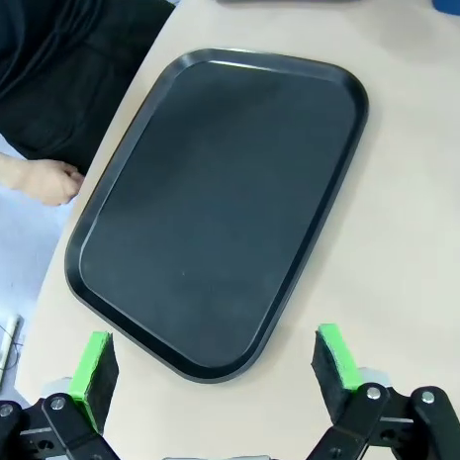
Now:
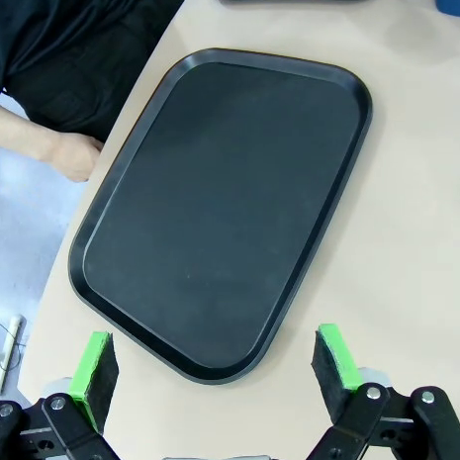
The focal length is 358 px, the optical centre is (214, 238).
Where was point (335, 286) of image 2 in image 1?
[332, 285]
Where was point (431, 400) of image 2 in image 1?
on the gripper
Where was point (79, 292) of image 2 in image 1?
[76, 291]
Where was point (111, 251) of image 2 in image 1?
[108, 251]
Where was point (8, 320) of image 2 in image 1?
[5, 319]
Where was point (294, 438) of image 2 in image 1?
[292, 437]
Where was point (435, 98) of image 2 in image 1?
[432, 97]
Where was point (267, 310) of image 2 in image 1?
[264, 309]
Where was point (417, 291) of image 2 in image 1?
[414, 290]
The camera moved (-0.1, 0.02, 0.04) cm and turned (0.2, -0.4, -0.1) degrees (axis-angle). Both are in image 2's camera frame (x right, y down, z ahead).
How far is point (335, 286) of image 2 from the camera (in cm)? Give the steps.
In image 1: (332, 285)
Lens distortion: too large to triangulate
Estimated depth ≈ 29.5 cm
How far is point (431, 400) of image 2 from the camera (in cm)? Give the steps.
In image 1: it moves with the camera, so can't triangulate
Estimated depth ≈ 8.5 cm
